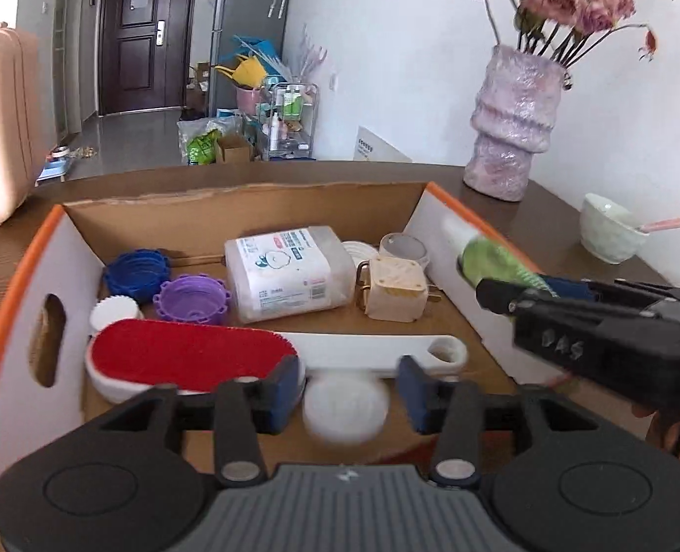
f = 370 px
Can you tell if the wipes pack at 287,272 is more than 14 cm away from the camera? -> Yes
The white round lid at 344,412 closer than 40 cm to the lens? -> Yes
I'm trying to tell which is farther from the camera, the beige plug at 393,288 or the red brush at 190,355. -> The beige plug
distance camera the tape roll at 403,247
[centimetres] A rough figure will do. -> 32 cm
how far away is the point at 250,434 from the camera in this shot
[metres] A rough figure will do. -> 0.07 m
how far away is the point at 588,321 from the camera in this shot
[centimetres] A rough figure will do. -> 11 cm
